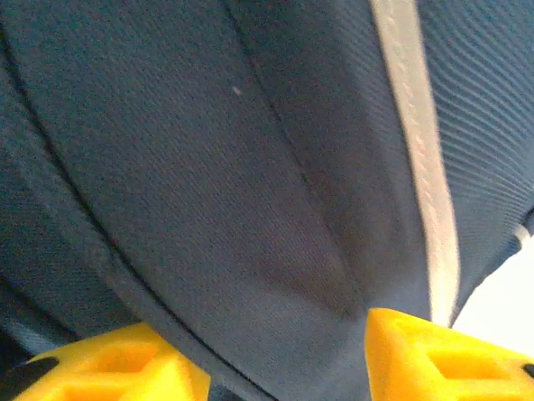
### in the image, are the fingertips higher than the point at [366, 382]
yes

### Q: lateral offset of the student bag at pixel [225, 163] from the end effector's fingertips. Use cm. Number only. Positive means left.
1.3

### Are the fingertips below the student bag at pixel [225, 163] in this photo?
yes

